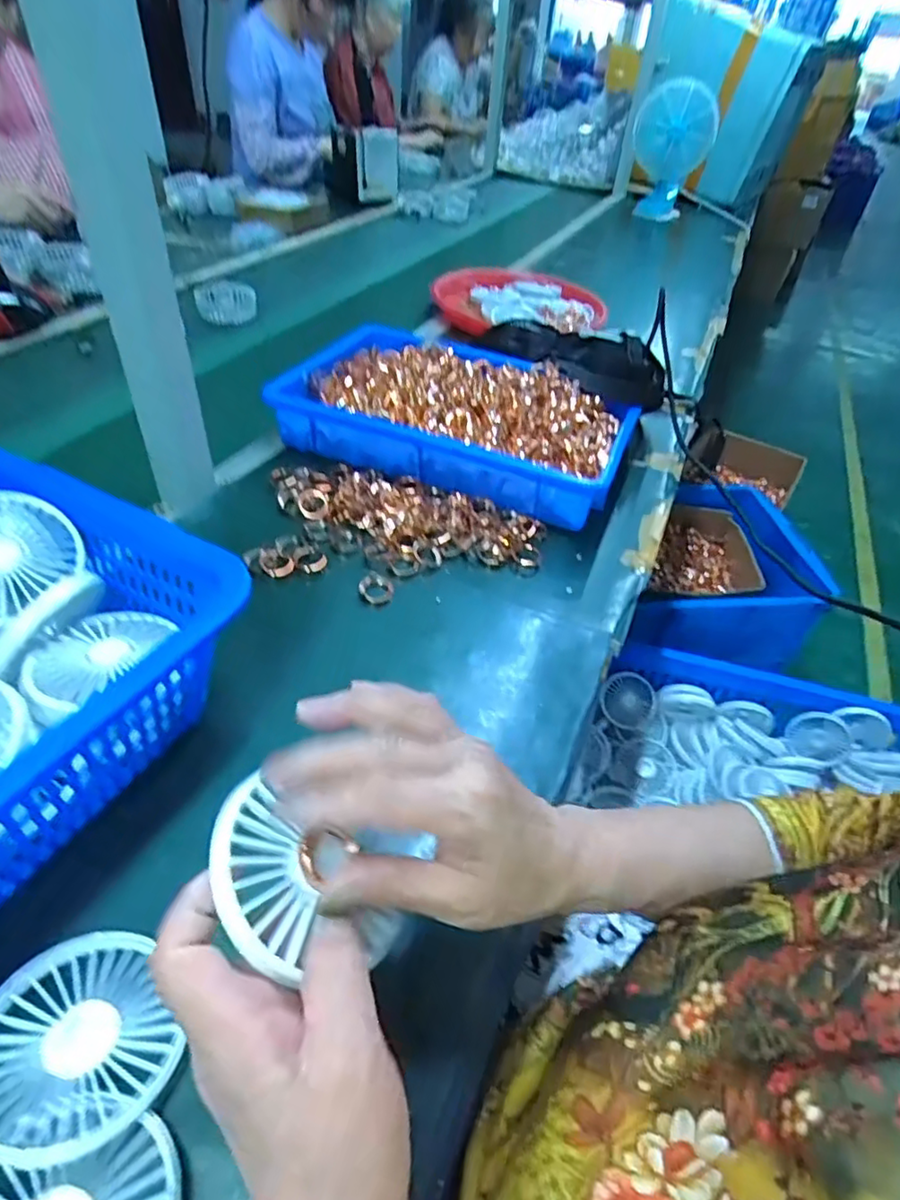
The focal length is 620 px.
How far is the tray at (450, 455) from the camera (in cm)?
68.7
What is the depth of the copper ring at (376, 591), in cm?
52.0
